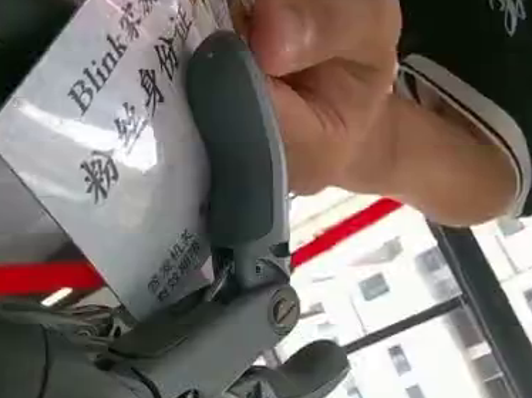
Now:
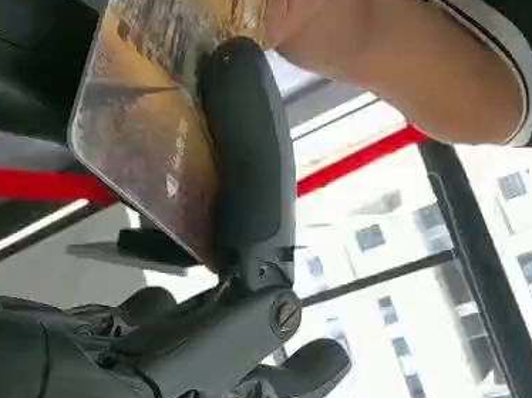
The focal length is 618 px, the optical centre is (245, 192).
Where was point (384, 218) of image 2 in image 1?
[387, 266]
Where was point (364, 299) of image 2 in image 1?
[375, 349]
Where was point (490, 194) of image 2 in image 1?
[490, 236]
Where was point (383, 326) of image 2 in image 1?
[396, 375]
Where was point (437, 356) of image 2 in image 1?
out of view
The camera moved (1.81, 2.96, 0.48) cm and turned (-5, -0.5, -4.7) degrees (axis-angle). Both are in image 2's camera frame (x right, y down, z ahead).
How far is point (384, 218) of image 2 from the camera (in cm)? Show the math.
Match in image 1: (387, 266)
Lens distortion: small
With the camera's turn undone = (387, 266) rotated by (5, 0.5, 4.7) degrees = (387, 223)
Disparity in y = 223 - 218 = 5 px, too small to triangulate
Depth ≈ 334.2 cm
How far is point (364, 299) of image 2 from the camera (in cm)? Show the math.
Match in image 1: (375, 349)
Lens distortion: small
With the camera's turn undone = (375, 349) rotated by (5, 0.5, 4.7) degrees = (367, 303)
Disparity in y = 303 - 299 = 4 px, too small to triangulate
Depth ≈ 335.7 cm
